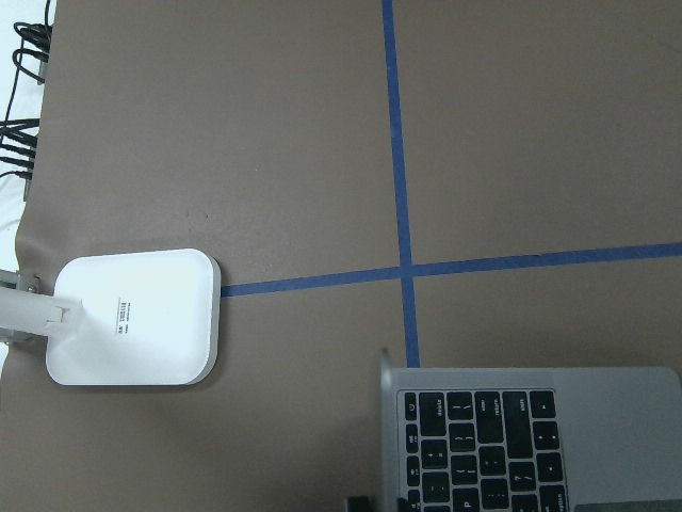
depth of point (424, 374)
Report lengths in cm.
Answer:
About 31 centimeters.
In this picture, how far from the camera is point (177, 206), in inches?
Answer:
About 19 inches.
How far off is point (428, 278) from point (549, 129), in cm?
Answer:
About 16 centimeters.
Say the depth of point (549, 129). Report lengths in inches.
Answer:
About 16 inches.
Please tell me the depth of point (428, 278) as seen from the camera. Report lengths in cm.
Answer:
About 40 centimeters.
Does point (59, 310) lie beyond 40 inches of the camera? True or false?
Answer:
False.
